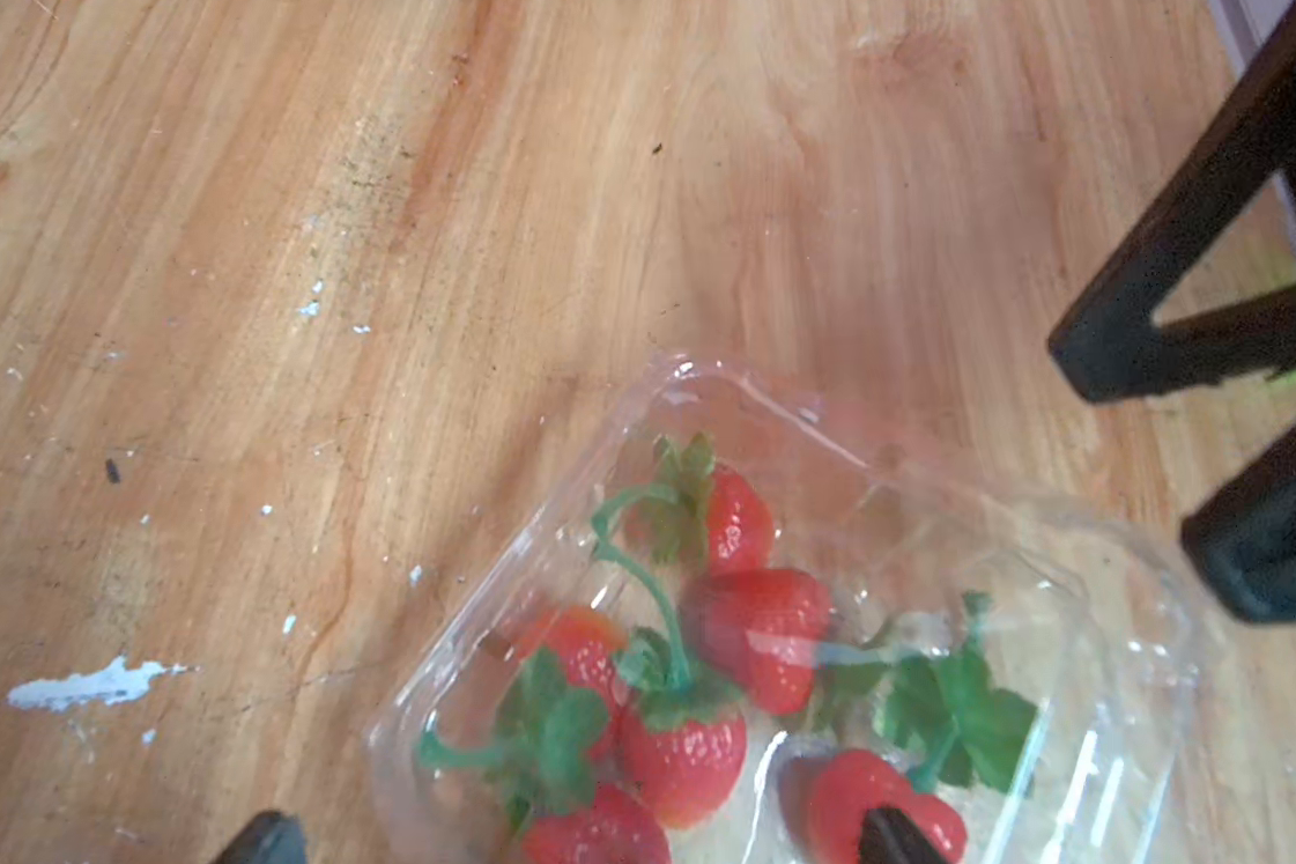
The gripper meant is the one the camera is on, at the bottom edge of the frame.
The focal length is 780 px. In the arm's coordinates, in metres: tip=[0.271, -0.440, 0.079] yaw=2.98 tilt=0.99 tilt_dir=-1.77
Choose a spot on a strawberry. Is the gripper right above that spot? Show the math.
Strawberry: at (604, 841)
Spot straight below the gripper: (563, 860)
Error right in the picture ≈ 0.008 m
Error up in the picture ≈ 0.003 m
Picture right, in the arm's axes = (cos(yaw), sin(yaw)) = (cos(2.98), sin(2.98)) = (-0.987, 0.161)
Picture up, in the arm's axes = (-sin(yaw), cos(yaw)) = (-0.161, -0.987)
Move = error right * picture right + error up * picture up = 0.008 * (-0.987, 0.161) + 0.003 * (-0.161, -0.987) = (-0.008, -0.002) m
New position = tip + move = (0.271, -0.440) + (-0.008, -0.002) = (0.263, -0.442) m
Length of the move = sqrt((-0.008)^2 + (-0.002)^2) = 0.008 m
Lined up (within 0.02 m)? 0.008 < 0.02, so yes
